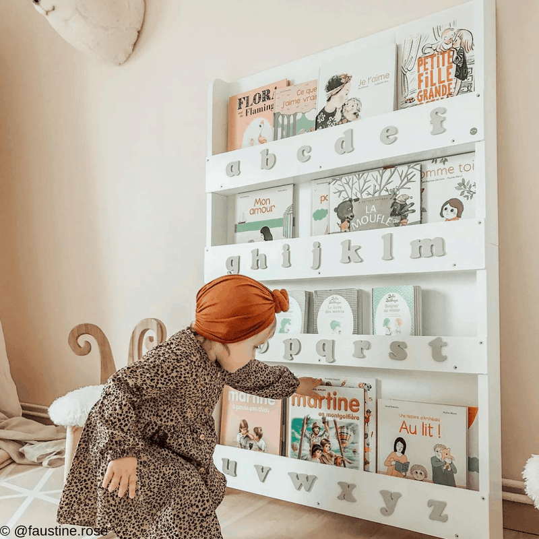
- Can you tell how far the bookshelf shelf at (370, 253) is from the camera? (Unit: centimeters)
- Its depth is about 209.5 centimeters.
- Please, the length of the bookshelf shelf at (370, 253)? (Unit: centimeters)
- I'd put the bookshelf shelf at (370, 253) at 70.1 centimeters.
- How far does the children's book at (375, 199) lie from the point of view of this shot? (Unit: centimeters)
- Around 215.6 centimeters.
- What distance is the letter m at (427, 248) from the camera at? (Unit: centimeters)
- 200.1 centimeters, roughly.
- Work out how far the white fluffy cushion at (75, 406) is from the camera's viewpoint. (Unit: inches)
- I'd estimate 90.3 inches.
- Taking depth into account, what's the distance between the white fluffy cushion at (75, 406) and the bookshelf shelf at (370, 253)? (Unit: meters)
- Close to 0.910 meters.
